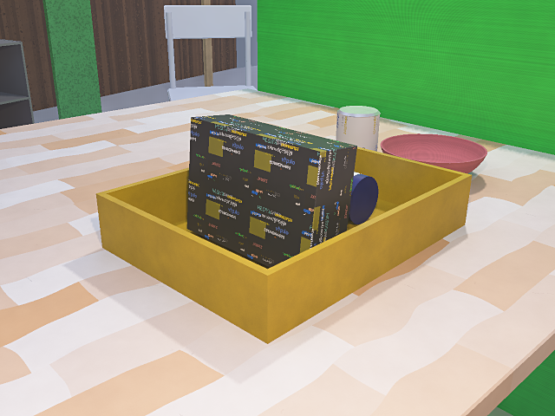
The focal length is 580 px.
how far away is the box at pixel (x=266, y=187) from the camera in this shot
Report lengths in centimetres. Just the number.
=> 66.9
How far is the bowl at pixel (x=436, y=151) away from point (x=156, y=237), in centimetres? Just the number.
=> 63.0
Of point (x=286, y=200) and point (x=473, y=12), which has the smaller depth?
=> point (x=286, y=200)
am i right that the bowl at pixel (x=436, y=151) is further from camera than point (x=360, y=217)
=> Yep
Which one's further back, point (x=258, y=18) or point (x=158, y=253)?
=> point (x=258, y=18)
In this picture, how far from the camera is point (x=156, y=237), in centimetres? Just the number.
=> 65.3
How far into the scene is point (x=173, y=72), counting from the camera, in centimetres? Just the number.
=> 287.2
